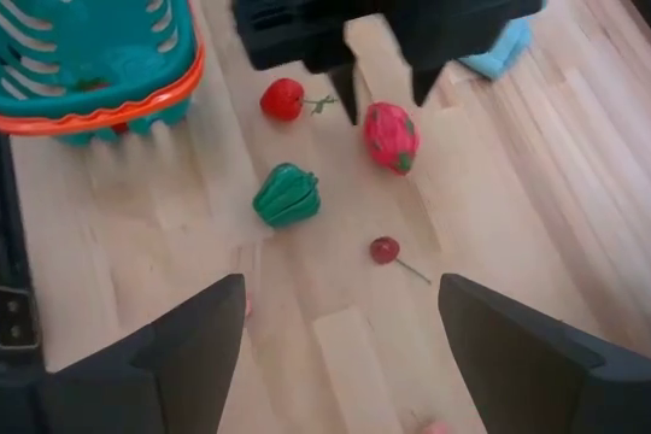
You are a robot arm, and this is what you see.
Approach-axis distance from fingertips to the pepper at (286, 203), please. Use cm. approx. 20.5 centimetres
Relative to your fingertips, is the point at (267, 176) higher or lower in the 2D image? higher
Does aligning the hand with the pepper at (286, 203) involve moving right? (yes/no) no
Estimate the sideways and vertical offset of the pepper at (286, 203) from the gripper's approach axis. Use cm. 3.2 centimetres left, then 4.4 centimetres down
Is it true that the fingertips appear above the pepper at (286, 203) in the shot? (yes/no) no
